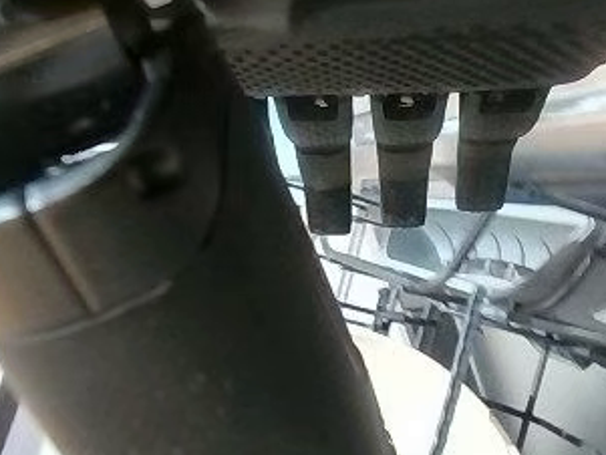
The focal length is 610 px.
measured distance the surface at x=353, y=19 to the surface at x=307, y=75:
1.9cm
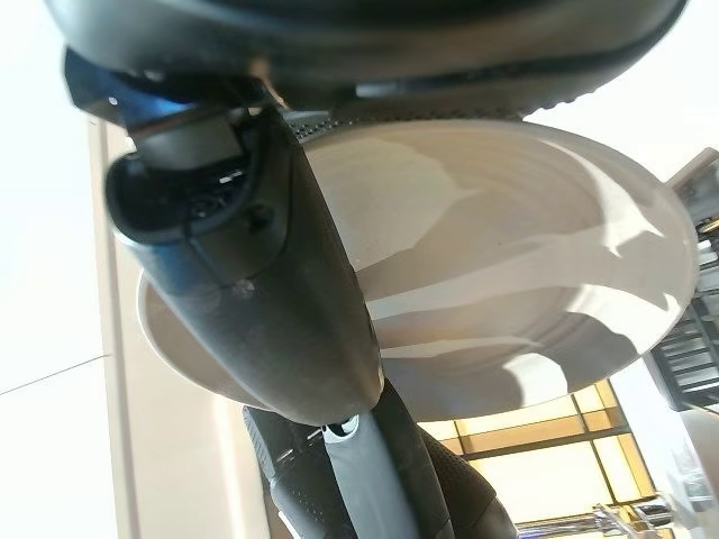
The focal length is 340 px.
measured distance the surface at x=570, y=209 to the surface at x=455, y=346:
9.3cm
